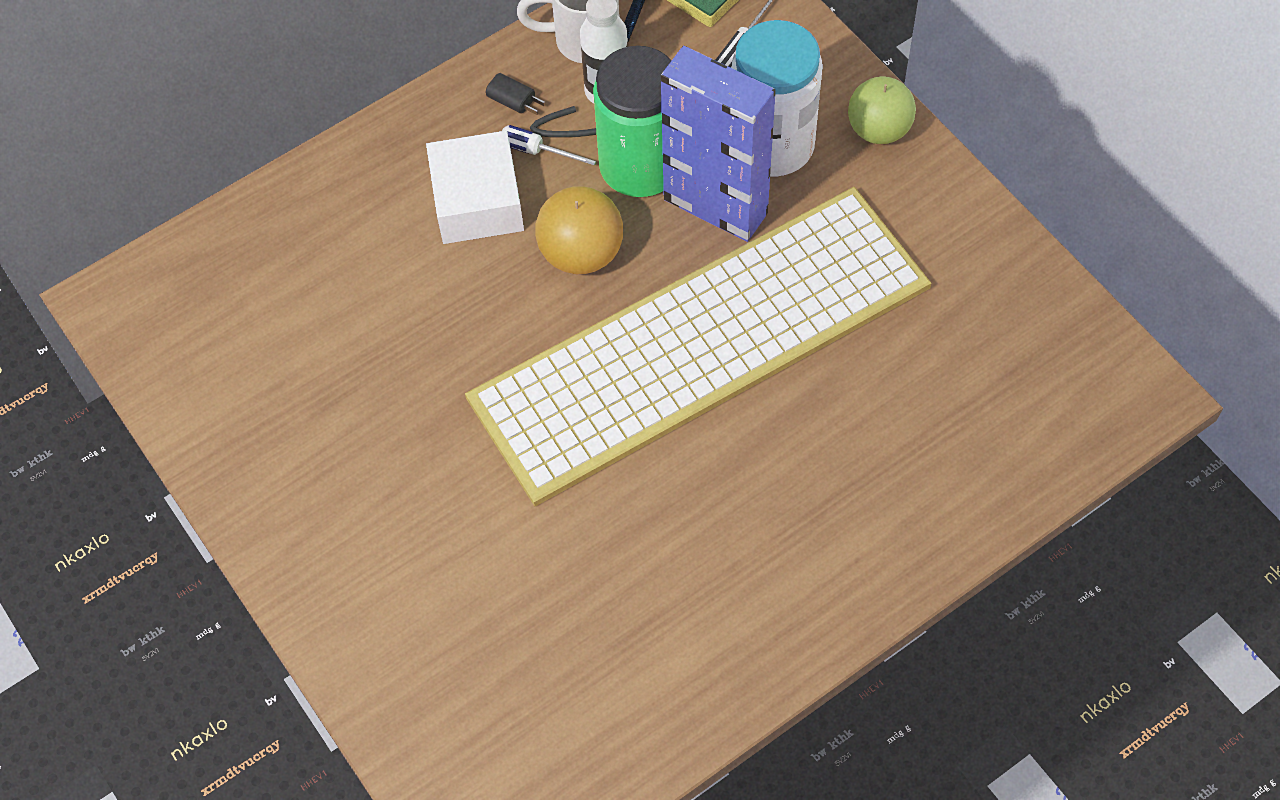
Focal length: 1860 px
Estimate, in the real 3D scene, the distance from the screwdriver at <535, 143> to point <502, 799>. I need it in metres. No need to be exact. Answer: roughly 0.7 m
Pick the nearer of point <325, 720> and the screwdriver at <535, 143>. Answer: point <325, 720>
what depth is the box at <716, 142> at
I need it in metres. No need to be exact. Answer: roughly 1.7 m
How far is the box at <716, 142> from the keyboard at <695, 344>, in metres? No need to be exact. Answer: roughly 0.2 m
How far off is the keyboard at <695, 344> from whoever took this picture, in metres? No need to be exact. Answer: roughly 1.7 m
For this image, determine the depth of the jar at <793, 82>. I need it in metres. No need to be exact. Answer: roughly 1.7 m
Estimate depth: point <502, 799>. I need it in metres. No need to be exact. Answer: roughly 1.6 m
